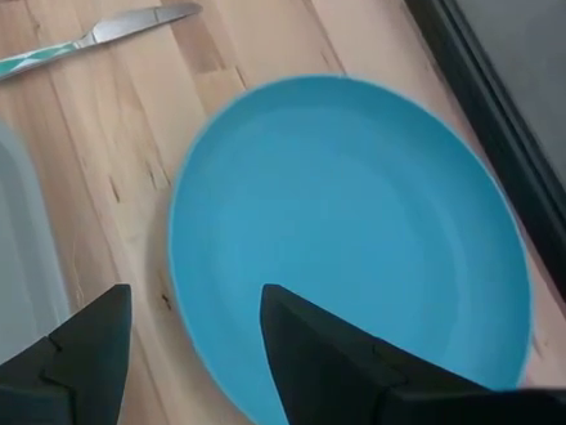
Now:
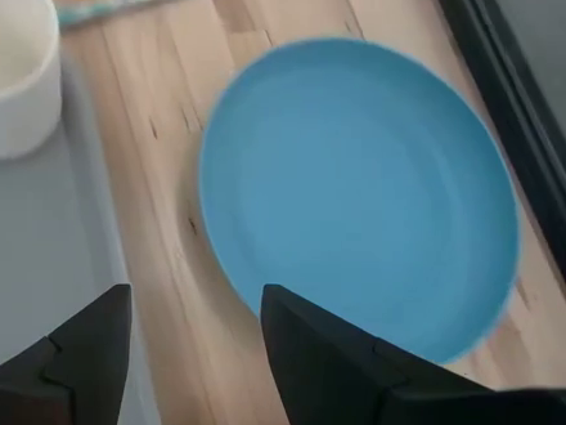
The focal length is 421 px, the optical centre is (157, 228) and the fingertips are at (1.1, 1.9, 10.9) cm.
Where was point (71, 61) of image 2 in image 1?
[9, 115]
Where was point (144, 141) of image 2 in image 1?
[104, 203]
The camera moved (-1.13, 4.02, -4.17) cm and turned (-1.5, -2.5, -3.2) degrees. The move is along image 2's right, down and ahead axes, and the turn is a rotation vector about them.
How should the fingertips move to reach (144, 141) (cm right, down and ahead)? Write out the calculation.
In image 1: (104, 203)
Lens distortion: small
Corrected for the turn = (104, 203) rotated by (1.5, 2.5, 3.2) degrees = (124, 190)
Shift in y = 190 - 141 = 49 px
Pixels from centre = 190 - 228 = -38 px
Depth = (focal length * move down - pixels from centre * move ahead) / shift = (421 * 4.02 - (-38) * (-4.17)) / 49 = (1692.42 - 158.46) / 49 = 1533.96 / 49 = 31.3 cm
Right of the camera = (x - centre x) * depth / focal length = (144 - 157) * 31.3 / 421 = -1.0 cm
Down from the camera = (y - centre y) * depth / focal length = (141 - 228) * 31.3 / 421 = -6.5 cm
From the fingertips = (right, down, depth) - fingertips = (-1.0, -6.5, 31.3) - (1.1, 1.9, 10.9) = (-2.1, -8.4, 20.4) cm
Between the fingers? no
